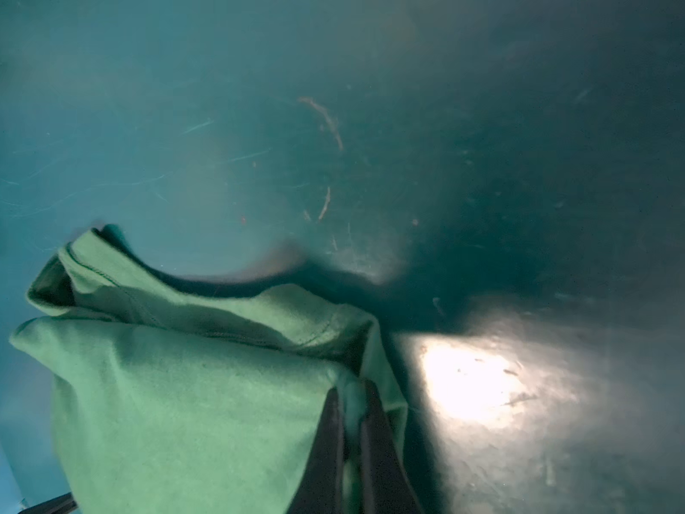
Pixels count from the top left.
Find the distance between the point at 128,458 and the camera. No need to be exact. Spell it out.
Six inches.
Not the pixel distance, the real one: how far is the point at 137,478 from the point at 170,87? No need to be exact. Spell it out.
Eight inches.
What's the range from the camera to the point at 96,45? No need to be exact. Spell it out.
Five inches.
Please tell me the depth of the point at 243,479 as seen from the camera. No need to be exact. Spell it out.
Five inches.
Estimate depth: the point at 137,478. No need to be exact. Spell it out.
Six inches.
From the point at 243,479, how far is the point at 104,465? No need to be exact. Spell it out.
Four inches.
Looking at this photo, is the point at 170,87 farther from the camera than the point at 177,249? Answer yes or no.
No.
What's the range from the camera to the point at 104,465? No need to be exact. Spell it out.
Seven inches.
